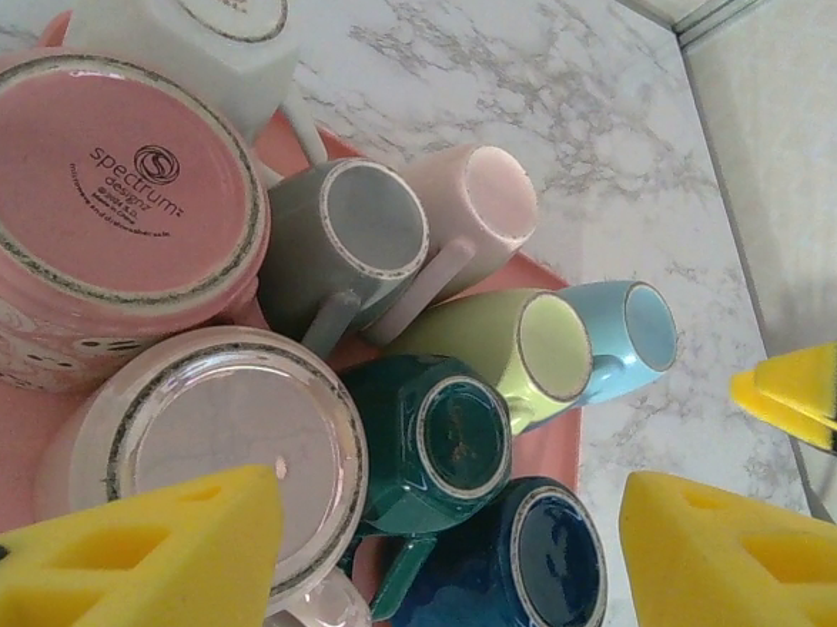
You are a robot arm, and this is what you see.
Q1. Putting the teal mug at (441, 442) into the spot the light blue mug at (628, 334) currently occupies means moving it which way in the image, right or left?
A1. right

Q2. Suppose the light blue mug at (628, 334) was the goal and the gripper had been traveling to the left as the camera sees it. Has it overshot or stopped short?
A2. overshot

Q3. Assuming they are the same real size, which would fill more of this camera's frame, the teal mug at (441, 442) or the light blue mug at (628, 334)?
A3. the teal mug

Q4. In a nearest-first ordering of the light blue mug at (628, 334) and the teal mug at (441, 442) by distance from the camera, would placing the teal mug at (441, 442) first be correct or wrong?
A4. correct

